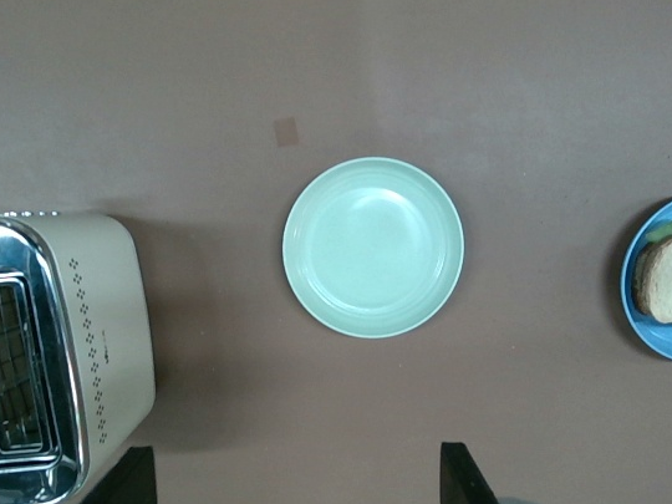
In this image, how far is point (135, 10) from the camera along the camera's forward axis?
52.8 centimetres

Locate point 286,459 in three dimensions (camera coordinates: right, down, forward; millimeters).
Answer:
(-60, 254, 577)

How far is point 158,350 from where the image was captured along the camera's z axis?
56.2 cm

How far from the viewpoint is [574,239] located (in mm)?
556

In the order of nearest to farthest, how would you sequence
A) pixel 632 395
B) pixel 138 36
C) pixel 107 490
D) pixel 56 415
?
pixel 107 490
pixel 56 415
pixel 138 36
pixel 632 395

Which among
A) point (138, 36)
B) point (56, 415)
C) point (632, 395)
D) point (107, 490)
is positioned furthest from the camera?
point (632, 395)

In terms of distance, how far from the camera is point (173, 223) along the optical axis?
0.55 metres

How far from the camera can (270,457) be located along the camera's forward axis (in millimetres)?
576

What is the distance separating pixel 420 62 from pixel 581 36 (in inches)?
7.04

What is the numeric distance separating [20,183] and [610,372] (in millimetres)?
723

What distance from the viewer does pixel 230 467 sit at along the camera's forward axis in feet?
1.89

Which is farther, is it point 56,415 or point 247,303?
point 247,303

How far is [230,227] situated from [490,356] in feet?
1.11

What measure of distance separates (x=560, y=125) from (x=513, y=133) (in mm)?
54

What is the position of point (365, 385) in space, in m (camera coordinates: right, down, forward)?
(0.035, 0.159, 0.569)

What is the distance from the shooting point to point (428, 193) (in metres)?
0.54

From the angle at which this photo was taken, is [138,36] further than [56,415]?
Yes

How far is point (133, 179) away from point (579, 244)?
514 mm

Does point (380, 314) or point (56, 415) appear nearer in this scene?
point (56, 415)

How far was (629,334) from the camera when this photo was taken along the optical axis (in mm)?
568

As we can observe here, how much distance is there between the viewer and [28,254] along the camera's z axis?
36.8 centimetres

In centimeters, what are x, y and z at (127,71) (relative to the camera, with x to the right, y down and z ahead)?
(-22.9, -19.8, 53.4)

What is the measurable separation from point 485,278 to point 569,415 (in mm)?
200
